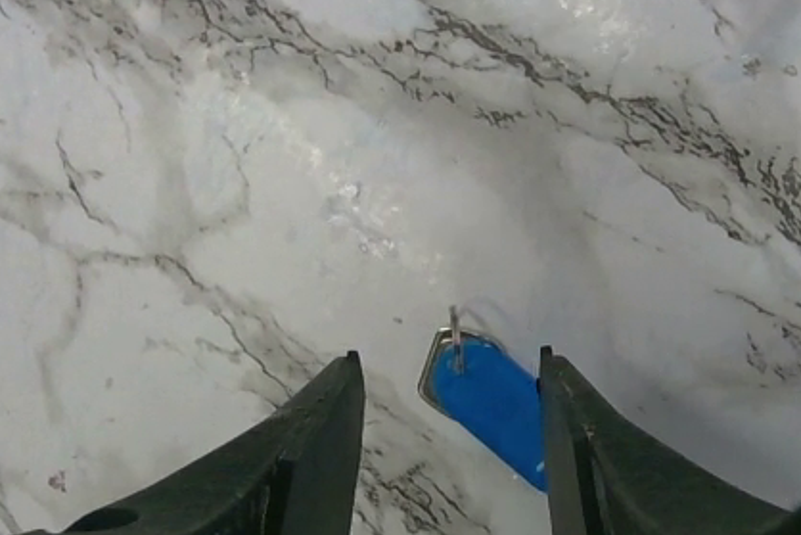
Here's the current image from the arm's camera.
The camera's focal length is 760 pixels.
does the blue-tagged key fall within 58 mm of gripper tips Yes.
